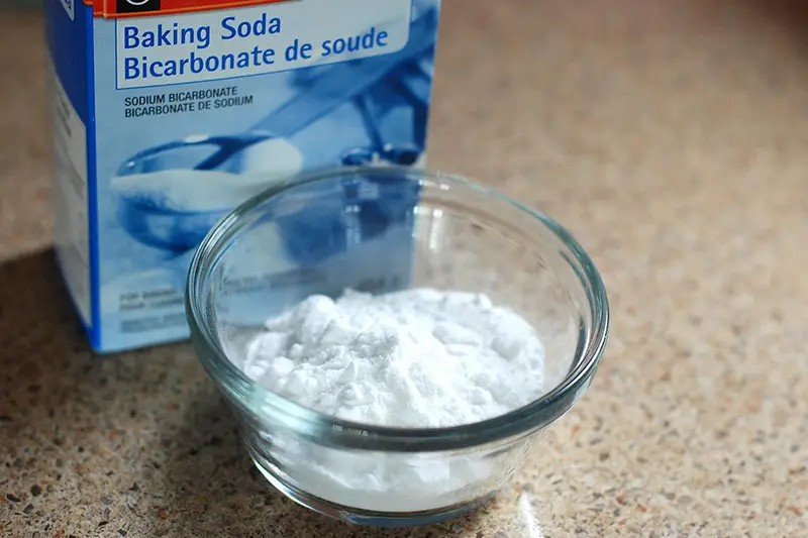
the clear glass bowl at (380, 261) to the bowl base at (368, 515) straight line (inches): 3.2
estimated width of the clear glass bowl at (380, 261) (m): 0.097
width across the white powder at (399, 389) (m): 0.062
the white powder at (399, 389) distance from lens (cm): 34.1
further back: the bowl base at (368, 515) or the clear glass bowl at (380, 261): clear glass bowl
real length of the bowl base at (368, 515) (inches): 2.0
